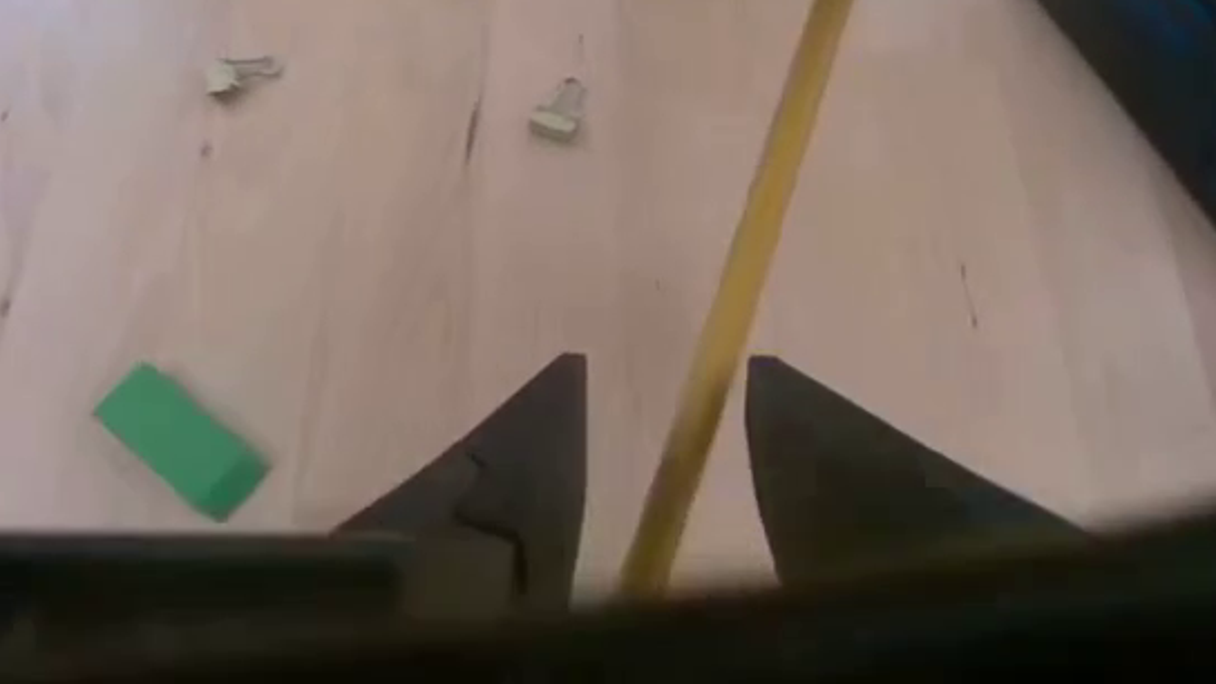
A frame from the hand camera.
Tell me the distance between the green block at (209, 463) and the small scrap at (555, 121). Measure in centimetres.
About 14.8 cm apart.
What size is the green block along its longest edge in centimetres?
around 5.1 cm
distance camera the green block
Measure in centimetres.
Close to 20.3 cm.
